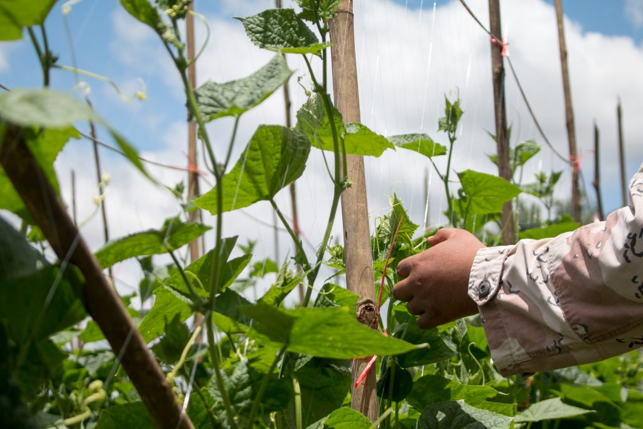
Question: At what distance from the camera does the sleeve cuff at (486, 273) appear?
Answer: About 88.0 centimetres.

